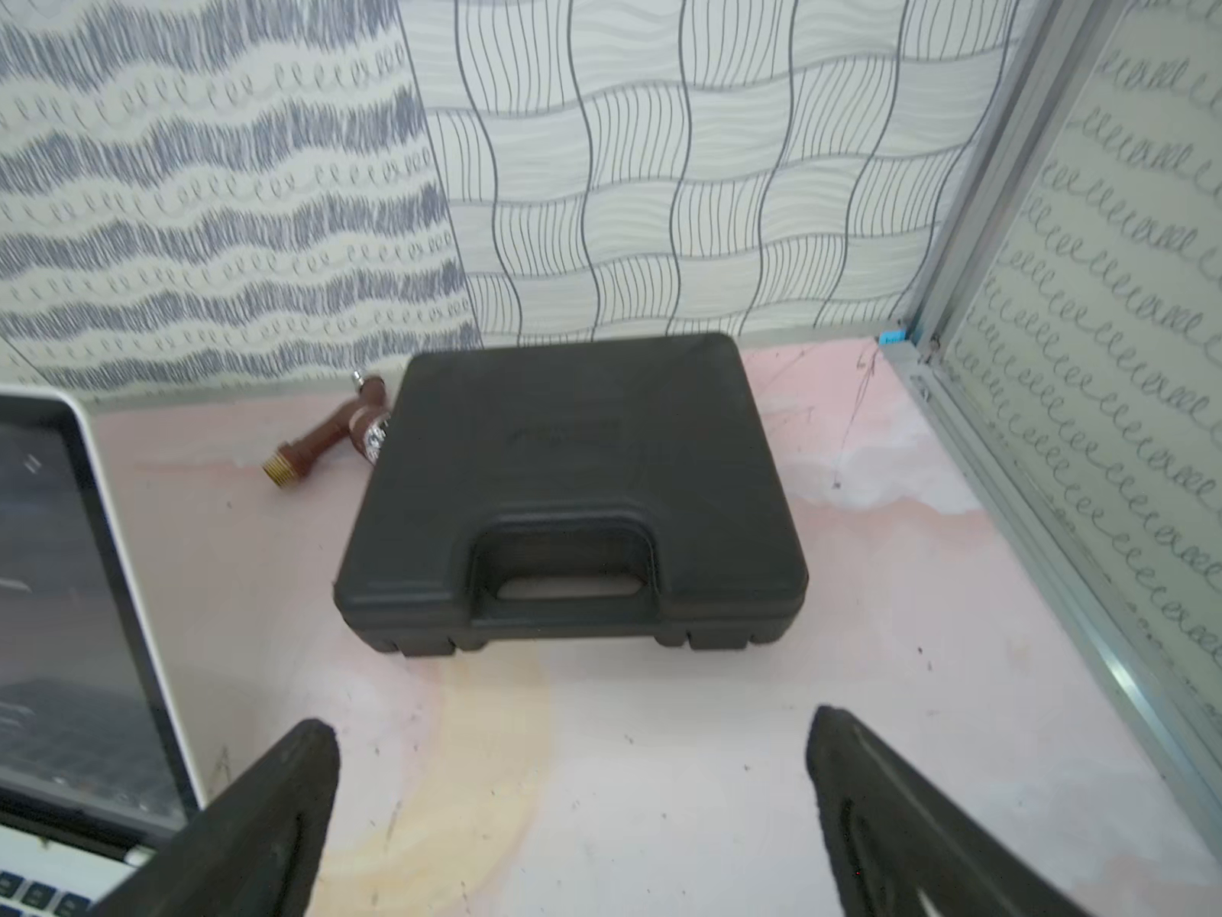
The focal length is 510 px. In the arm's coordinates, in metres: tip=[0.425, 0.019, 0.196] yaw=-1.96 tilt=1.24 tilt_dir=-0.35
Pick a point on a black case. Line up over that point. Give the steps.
Black case: pixel (572, 483)
Going straight down, the gripper lands at: (608, 883)
Offset right in the image ≈ -0.010 m
Offset up in the image ≈ 0.148 m
Image right, in the arm's axes = (cos(yaw), sin(yaw)) = (cos(-1.96), sin(-1.96)) = (-0.379, -0.925)
Image up, in the arm's axes = (-sin(yaw), cos(yaw)) = (0.925, -0.379)
Move = offset right * image right + offset up * image up = -0.010 * (-0.379, -0.925) + 0.148 * (0.925, -0.379) = (0.141, -0.047) m
Target = tip + move = (0.425, 0.019) + (0.141, -0.047) = (0.566, -0.028) m
Length of the move = sqrt(0.141^2 + (-0.047)^2) = 0.149 m
Already lined up (within 0.02 m)? 0.149 >= 0.02, so no
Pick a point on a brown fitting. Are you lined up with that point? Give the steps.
Brown fitting: pixel (331, 433)
Going straight down, the gripper lands at: (608, 883)
Offset right in the image ≈ -0.193 m
Offset up in the image ≈ 0.242 m
Image right, in the arm's axes = (cos(yaw), sin(yaw)) = (cos(-1.96), sin(-1.96)) = (-0.379, -0.925)
Image up, in the arm's axes = (-sin(yaw), cos(yaw)) = (0.925, -0.379)
Move = offset right * image right + offset up * image up = -0.193 * (-0.379, -0.925) + 0.242 * (0.925, -0.379) = (0.297, 0.087) m
Target = tip + move = (0.425, 0.019) + (0.297, 0.087) = (0.722, 0.106) m
Length of the move = sqrt(0.297^2 + 0.087^2) = 0.309 m
Lined up (within 0.02 m)? 0.309 >= 0.02, so no
